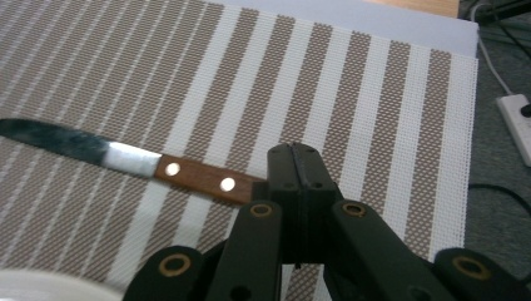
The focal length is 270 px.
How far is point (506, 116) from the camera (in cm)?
80.3
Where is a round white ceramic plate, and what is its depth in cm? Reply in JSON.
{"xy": [26, 285], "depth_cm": 9.0}
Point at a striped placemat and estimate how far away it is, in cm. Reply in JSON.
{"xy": [206, 82], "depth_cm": 15.2}
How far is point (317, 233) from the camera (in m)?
0.077
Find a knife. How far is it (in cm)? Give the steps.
Position in the image: (218, 182)
Edge pixels: (125, 172), (132, 145)
Span in pixels = sqrt((132 - 125)**2 + (172 - 145)**2) = 28 px
Physical span ~ 1.4 cm
Distance from the camera = focal length * physical span / span in pixels = 270 * 1.4 / 28 = 13.5 cm
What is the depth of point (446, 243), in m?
0.122
